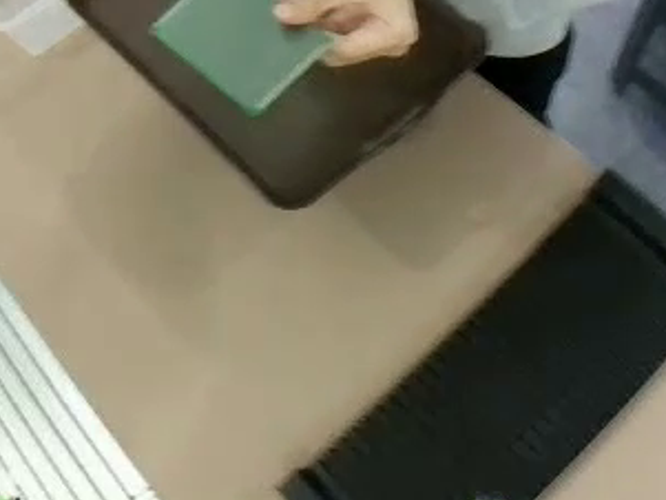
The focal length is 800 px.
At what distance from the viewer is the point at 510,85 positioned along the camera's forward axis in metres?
1.083

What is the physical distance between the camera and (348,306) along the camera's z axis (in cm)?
83.9

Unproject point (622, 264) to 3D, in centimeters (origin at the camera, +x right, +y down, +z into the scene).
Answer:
(30.3, 1.2, 79.0)

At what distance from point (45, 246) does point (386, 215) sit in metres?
0.414

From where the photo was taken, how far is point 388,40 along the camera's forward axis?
557 millimetres

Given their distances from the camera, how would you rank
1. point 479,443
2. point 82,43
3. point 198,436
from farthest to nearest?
point 82,43
point 198,436
point 479,443

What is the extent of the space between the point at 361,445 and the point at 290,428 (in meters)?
0.080

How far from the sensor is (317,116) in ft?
2.503

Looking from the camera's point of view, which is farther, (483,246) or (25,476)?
(25,476)

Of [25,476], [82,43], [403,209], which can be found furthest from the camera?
[82,43]

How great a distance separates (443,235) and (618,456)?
11.73 inches

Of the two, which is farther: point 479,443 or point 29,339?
point 29,339

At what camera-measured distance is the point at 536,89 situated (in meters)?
1.119

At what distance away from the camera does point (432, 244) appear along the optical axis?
85.3 centimetres

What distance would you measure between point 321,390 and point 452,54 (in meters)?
0.366

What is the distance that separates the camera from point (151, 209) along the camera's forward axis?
3.018 ft

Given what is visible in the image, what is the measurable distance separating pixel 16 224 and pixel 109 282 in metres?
0.164

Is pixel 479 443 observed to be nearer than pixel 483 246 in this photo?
Yes

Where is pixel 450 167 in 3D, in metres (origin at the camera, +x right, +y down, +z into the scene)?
(0.133, -0.094, 0.887)

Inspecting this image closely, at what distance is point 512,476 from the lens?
28.77 inches

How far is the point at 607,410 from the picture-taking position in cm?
74.1

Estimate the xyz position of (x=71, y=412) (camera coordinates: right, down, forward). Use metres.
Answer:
(-0.338, 0.211, 0.974)

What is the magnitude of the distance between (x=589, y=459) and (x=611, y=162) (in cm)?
125.0
